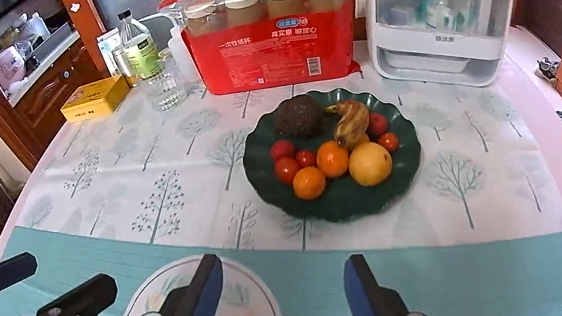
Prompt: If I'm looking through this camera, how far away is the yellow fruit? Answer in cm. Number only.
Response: 35.0

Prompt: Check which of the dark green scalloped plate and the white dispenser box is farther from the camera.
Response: white dispenser box

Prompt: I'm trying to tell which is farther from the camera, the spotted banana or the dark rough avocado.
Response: dark rough avocado

